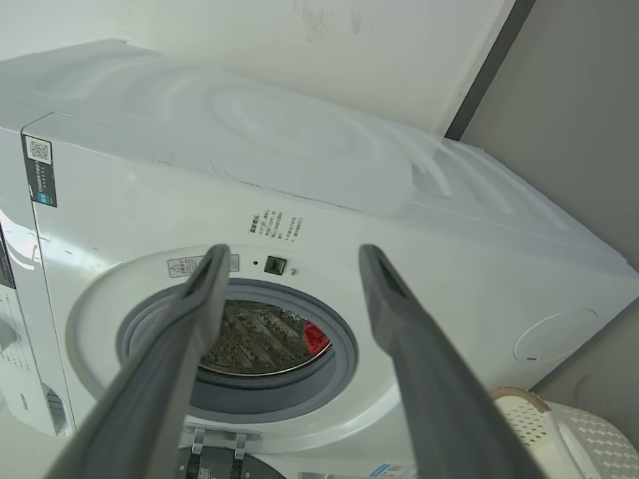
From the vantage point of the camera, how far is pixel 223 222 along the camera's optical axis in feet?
1.018

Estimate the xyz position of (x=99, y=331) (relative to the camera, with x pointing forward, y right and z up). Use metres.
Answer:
(0.411, -0.295, -0.124)

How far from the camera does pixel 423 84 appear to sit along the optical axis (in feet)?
2.761

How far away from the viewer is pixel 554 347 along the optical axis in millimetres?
484

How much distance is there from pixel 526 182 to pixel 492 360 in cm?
39.0

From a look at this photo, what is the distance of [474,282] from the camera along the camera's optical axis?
0.391m

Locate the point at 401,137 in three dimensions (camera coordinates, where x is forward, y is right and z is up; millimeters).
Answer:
(689, 167, 212)

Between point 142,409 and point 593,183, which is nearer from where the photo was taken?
point 142,409

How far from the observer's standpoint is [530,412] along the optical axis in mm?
440

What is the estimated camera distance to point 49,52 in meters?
0.410

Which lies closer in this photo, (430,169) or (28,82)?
(28,82)

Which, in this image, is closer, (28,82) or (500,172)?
(28,82)

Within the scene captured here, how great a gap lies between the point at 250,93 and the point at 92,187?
0.383 m

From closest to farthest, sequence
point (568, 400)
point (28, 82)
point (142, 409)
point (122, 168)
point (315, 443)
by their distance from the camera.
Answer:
point (142, 409), point (122, 168), point (28, 82), point (568, 400), point (315, 443)

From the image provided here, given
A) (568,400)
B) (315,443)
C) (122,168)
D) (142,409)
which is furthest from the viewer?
(315,443)

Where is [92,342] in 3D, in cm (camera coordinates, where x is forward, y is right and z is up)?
(42.2, -31.4, -14.2)

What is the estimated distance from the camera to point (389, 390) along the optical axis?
1.766 feet

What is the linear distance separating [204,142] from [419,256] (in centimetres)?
26.0

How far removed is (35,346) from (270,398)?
15.10 inches

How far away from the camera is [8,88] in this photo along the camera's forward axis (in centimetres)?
29.0

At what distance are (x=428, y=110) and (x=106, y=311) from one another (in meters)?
0.861

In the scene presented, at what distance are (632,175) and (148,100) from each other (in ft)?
2.249

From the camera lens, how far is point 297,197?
1.005ft
